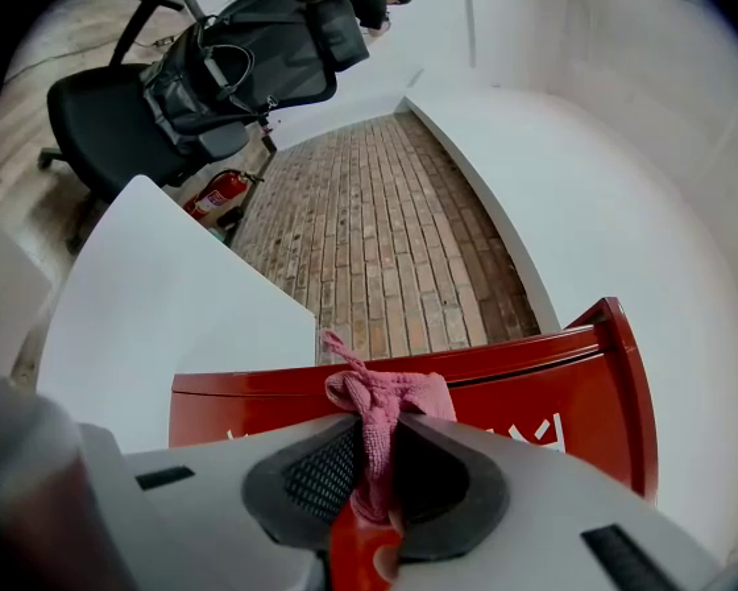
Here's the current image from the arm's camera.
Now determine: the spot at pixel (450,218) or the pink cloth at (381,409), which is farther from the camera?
The spot at pixel (450,218) is the farther one.
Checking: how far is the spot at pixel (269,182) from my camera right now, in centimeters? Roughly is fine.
141 cm, roughly.
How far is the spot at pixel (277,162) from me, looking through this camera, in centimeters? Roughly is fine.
It's 160 cm away.
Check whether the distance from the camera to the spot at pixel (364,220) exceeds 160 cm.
nope
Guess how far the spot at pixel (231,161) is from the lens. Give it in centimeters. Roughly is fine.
It's about 130 cm away.
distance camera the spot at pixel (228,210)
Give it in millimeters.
Depth: 1145 mm.
